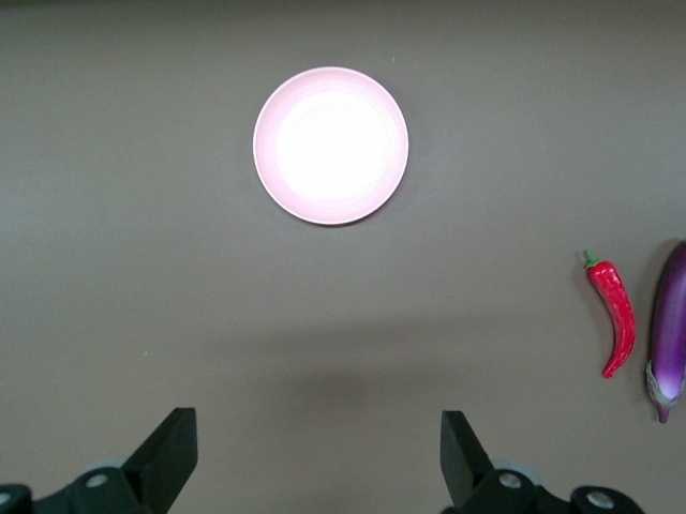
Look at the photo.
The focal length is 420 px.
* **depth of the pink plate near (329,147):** 54.9 cm
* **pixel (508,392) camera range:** 56.3 cm
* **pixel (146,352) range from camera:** 57.5 cm
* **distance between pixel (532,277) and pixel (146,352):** 53.9 cm
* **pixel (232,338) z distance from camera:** 57.1 cm
